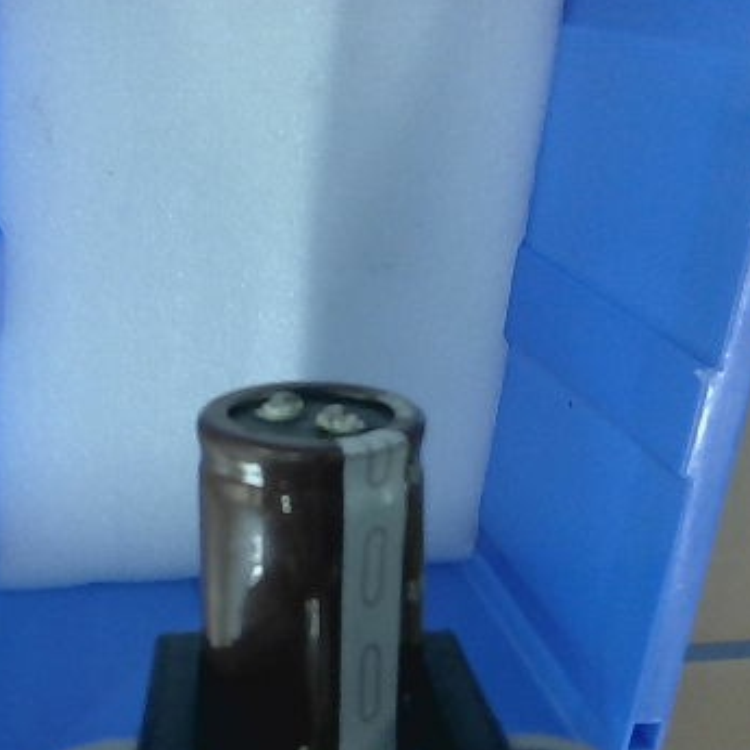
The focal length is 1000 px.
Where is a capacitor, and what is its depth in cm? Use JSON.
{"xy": [307, 464], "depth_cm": 12.6}
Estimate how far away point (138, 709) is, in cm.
31.5
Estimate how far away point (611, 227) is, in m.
0.295
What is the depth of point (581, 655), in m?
0.309
